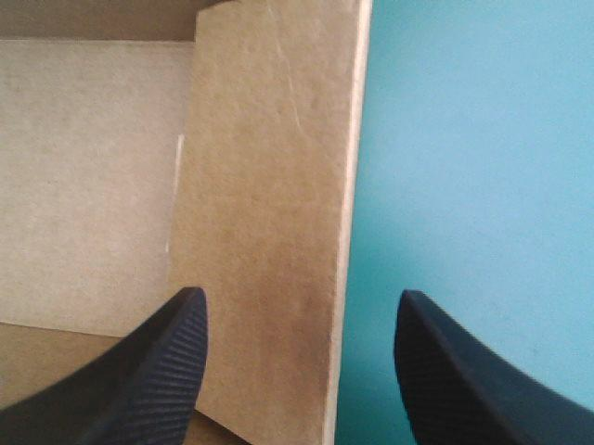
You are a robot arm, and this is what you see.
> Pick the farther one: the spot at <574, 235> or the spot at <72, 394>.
Checking the spot at <574, 235> against the spot at <72, 394>, the farther from the camera turns out to be the spot at <574, 235>.
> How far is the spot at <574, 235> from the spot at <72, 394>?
The spot at <574, 235> and the spot at <72, 394> sit about 0.236 metres from each other.
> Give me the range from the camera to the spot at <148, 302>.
The estimated depth of the spot at <148, 302> from the camera is 0.256 metres.
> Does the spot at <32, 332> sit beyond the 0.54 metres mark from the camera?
nope
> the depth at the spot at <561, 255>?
The photo places the spot at <561, 255> at a depth of 0.231 metres.
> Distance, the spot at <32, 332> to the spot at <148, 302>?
As the crow flies, the spot at <32, 332> to the spot at <148, 302> is 0.069 metres.
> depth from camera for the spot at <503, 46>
In this image, the depth of the spot at <503, 46> is roughly 0.240 metres.
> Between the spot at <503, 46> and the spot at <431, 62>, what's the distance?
The vector from the spot at <503, 46> to the spot at <431, 62> has a length of 0.037 metres.
